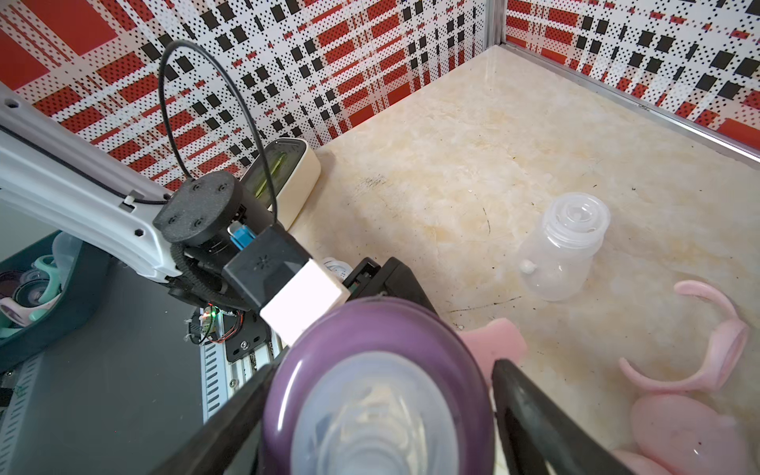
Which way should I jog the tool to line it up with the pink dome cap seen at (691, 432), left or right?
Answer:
right
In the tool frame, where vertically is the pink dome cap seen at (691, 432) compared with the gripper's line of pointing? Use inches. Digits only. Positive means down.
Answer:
6.3
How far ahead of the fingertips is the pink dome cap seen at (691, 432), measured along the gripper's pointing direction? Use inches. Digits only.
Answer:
2.9
